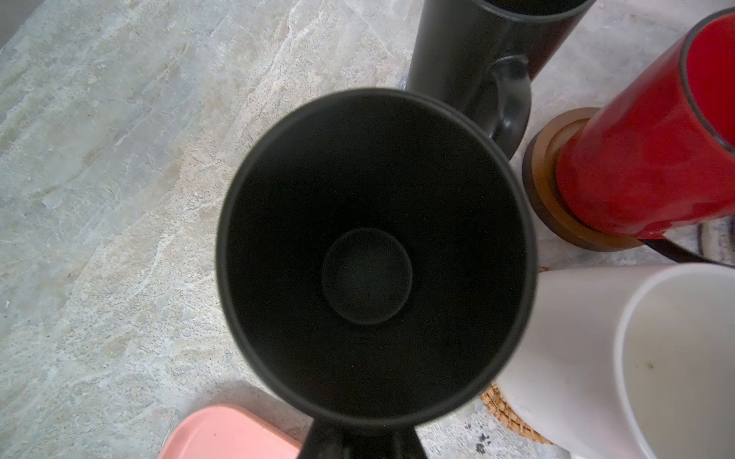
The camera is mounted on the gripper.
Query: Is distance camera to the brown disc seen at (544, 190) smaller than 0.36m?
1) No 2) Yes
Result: 2
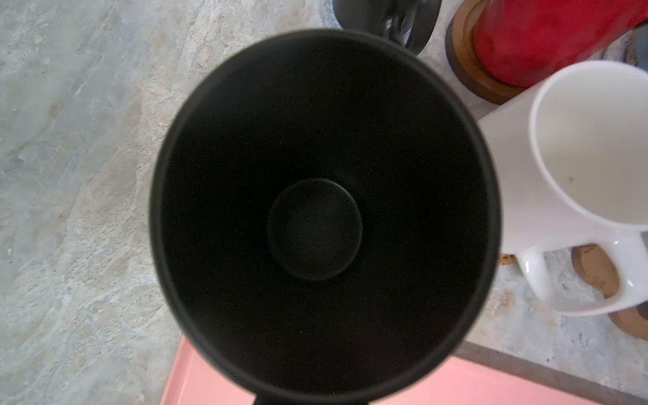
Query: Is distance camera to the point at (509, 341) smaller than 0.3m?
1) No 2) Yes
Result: 2
